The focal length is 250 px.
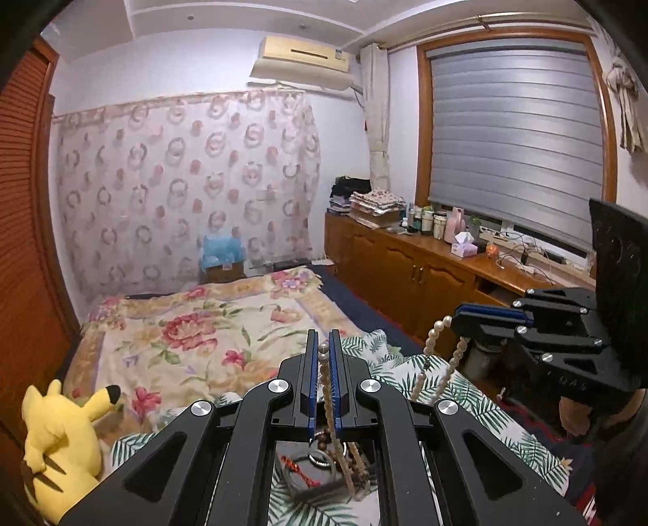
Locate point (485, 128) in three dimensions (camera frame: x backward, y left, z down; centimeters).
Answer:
(-123.3, -112.2, -102.6)

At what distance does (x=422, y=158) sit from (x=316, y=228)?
116.8 cm

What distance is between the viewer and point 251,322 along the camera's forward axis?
1088 millimetres

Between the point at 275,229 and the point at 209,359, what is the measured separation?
58.00 inches

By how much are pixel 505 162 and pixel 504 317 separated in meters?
1.698

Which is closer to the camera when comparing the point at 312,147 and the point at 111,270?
the point at 111,270

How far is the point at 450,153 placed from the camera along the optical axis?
1.549 metres

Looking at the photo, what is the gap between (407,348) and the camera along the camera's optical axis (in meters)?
0.942

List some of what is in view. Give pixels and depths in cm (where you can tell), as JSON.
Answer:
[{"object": "floral blanket", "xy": [203, 344], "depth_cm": 91.9}, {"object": "thin bead necklace", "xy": [329, 401]}, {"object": "black jewelry box", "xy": [320, 471], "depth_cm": 27.4}, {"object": "yellow plush toy", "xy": [57, 445]}]

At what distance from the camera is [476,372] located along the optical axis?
1.354m

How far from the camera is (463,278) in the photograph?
1.210 m

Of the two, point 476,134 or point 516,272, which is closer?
point 516,272

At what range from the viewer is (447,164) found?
1.608m

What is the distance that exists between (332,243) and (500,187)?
155.0 centimetres

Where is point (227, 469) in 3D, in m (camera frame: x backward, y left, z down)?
(-0.044, 0.024, 0.048)

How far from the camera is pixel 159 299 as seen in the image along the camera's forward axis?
1170mm

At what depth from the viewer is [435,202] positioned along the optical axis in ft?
6.003

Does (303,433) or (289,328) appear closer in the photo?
(303,433)
